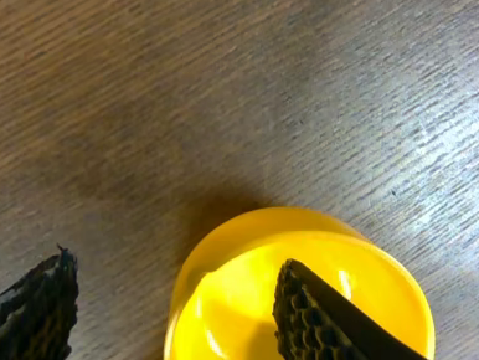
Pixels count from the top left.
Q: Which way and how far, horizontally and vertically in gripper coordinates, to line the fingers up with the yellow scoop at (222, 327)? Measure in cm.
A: Go 1.3 cm to the right and 3.3 cm down.
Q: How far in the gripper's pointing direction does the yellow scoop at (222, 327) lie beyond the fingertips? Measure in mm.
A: 13 mm ahead.
